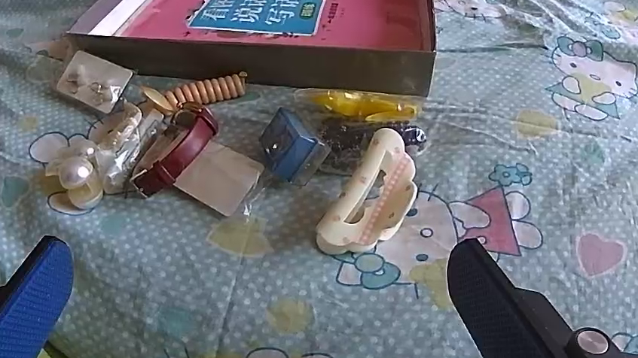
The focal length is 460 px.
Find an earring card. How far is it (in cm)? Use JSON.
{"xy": [93, 78], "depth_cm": 36.1}
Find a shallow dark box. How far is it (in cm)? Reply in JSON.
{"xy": [257, 65], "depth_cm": 34.5}
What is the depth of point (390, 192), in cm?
24.6
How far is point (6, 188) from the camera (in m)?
0.306
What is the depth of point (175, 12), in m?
0.462
